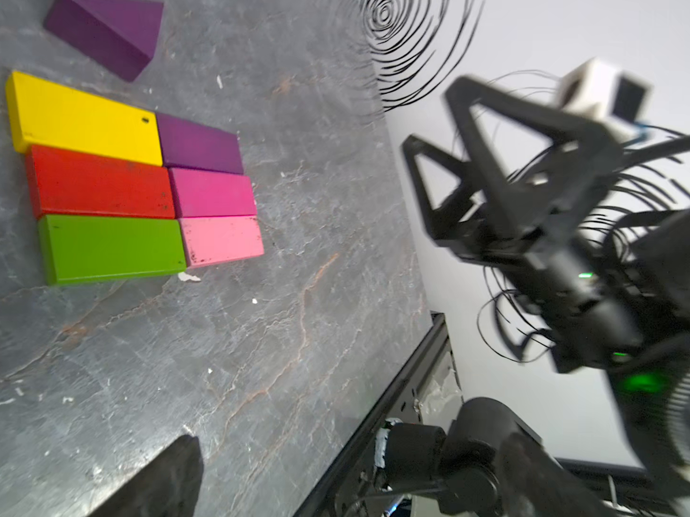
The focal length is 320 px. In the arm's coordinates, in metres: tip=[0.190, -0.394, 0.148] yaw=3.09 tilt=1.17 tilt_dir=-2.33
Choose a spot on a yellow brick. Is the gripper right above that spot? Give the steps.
Yellow brick: at (58, 117)
Going straight down, the gripper lands at: (127, 417)
Error right in the image ≈ -0.060 m
Error up in the image ≈ 0.129 m
Image right, in the arm's axes = (cos(yaw), sin(yaw)) = (cos(3.09), sin(3.09)) = (-0.999, 0.052)
Image up, in the arm's axes = (-sin(yaw), cos(yaw)) = (-0.052, -0.999)
Move = error right * image right + error up * image up = -0.060 * (-0.999, 0.052) + 0.129 * (-0.052, -0.999) = (0.053, -0.132) m
Goal = tip + move = (0.190, -0.394) + (0.053, -0.132) = (0.243, -0.526) m
Length of the move = sqrt(0.053^2 + (-0.132)^2) = 0.142 m
Lined up (within 0.02 m)? 0.142 >= 0.02, so no
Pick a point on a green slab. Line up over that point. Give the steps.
Green slab: at (93, 249)
Going straight down, the gripper lands at: (127, 417)
Error right in the image ≈ -0.035 m
Error up in the image ≈ 0.074 m
Image right, in the arm's axes = (cos(yaw), sin(yaw)) = (cos(3.09), sin(3.09)) = (-0.999, 0.052)
Image up, in the arm's axes = (-sin(yaw), cos(yaw)) = (-0.052, -0.999)
Move = error right * image right + error up * image up = -0.035 * (-0.999, 0.052) + 0.074 * (-0.052, -0.999) = (0.031, -0.076) m
Goal = tip + move = (0.190, -0.394) + (0.031, -0.076) = (0.221, -0.470) m
Length of the move = sqrt(0.031^2 + (-0.076)^2) = 0.082 m
Already lined up (within 0.02 m)? 0.082 >= 0.02, so no
